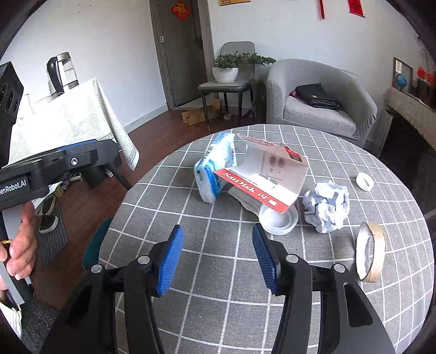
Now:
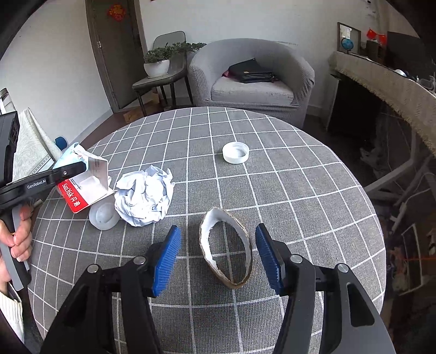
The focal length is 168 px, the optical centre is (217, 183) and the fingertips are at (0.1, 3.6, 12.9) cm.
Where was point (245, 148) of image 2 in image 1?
[369, 180]
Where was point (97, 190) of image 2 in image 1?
[285, 193]
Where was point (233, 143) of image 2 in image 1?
[363, 174]
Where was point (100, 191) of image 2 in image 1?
[289, 194]
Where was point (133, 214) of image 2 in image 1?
[334, 222]
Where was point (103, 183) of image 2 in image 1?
[291, 187]
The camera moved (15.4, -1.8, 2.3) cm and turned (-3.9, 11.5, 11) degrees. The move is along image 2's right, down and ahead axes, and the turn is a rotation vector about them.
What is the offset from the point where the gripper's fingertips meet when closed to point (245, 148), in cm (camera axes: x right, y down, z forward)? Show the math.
In image 1: (369, 180)
Lens distortion: too large to triangulate
Depth by eye: about 19.5 cm
Right of the camera = (x - centre x) * depth / focal length = (245 - 217) * 19.5 / 168 = 3.2 cm
Down from the camera = (y - centre y) * depth / focal length = (148 - 183) * 19.5 / 168 = -4.1 cm
From the fingertips = (right, down, depth) - fingertips = (3.2, -4.1, 19.5) - (0.1, 3.6, 12.9) = (3.1, -7.7, 6.6) cm
Is that point where the fingertips would close? no
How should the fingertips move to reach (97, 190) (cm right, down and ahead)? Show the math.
In image 1: (285, 193)
Lens distortion: too large to triangulate
Depth by eye: about 13.8 cm
Right of the camera: about -12.1 cm
Down from the camera: about 0.7 cm
From the fingertips = (right, down, depth) - fingertips = (-12.1, 0.7, 13.8) - (0.1, 3.6, 12.9) = (-12.2, -2.9, 0.9) cm
Is that point where the fingertips would close? no
